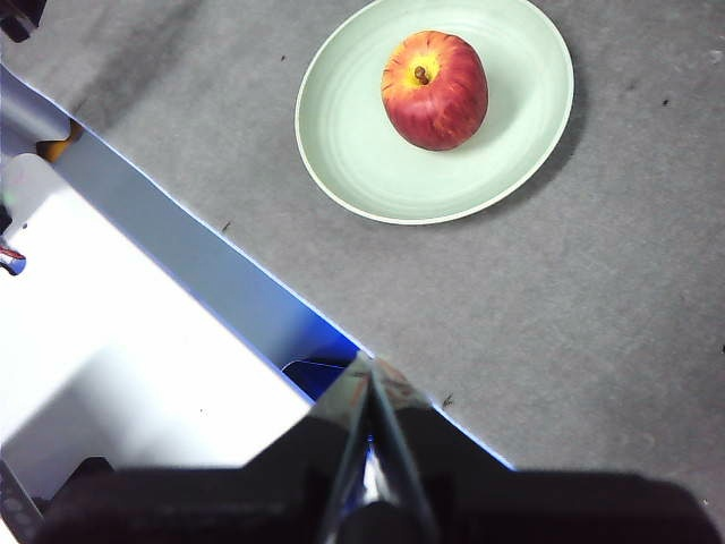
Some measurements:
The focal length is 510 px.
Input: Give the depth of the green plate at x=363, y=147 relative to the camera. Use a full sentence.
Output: The green plate at x=363, y=147 is at a depth of 39.8 centimetres.
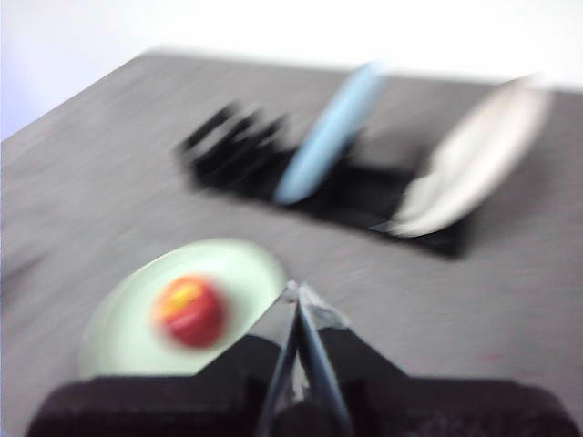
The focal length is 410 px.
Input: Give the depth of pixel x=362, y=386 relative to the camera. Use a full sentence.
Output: Pixel x=362, y=386 is at a depth of 6.2 centimetres.
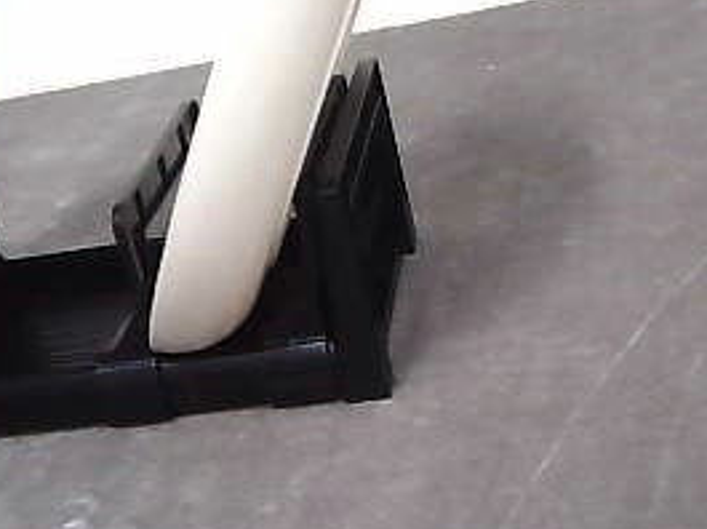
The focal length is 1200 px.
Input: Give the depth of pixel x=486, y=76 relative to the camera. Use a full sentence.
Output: Pixel x=486, y=76 is at a depth of 65.0 centimetres.
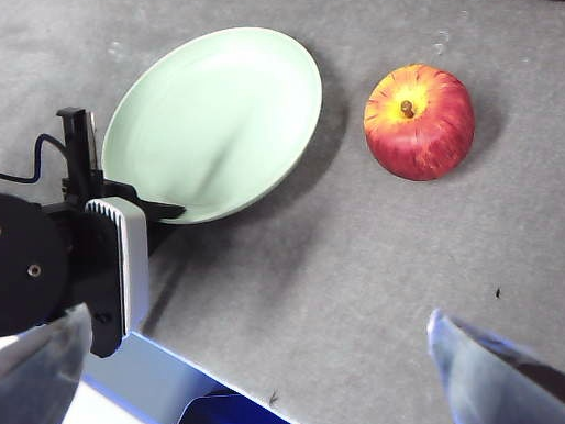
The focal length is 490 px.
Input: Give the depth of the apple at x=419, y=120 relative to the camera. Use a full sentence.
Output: The apple at x=419, y=120 is at a depth of 31.4 centimetres.
